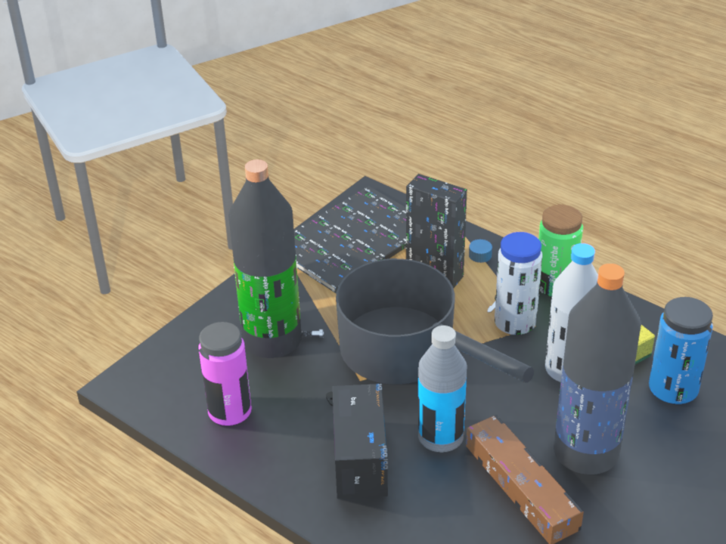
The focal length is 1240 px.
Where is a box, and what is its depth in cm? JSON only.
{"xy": [360, 441], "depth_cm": 157.7}
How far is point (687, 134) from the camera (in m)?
3.885
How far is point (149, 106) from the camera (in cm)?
322.0
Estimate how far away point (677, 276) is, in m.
3.360
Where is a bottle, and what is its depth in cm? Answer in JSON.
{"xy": [597, 375], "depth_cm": 151.0}
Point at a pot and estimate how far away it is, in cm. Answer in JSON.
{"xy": [402, 310], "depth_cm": 187.4}
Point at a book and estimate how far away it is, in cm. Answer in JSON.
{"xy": [350, 236], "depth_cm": 200.5}
